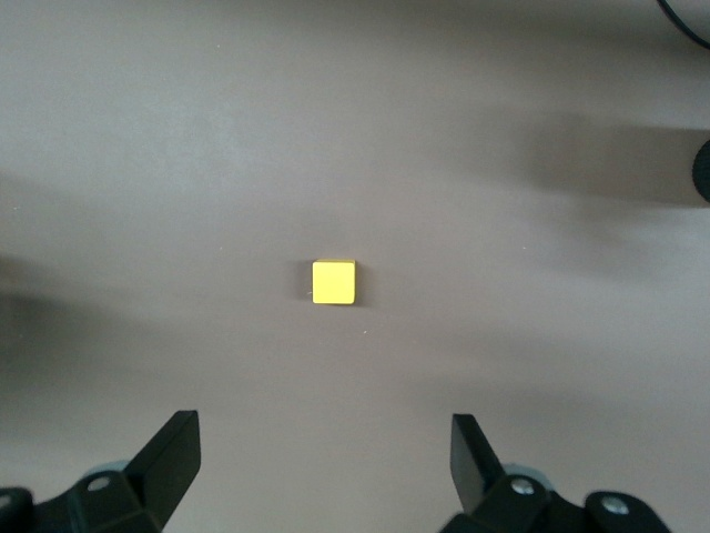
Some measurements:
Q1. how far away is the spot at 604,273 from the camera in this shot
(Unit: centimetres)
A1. 55.6 cm

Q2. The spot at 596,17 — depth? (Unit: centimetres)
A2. 52.2 cm

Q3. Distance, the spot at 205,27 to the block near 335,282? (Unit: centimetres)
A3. 36.1 cm

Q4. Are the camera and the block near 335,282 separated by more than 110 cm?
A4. no

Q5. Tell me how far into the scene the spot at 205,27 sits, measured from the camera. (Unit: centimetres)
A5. 53.7 cm

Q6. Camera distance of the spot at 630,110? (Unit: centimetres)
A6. 53.3 cm

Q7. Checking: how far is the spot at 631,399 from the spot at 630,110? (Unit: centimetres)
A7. 37.7 cm

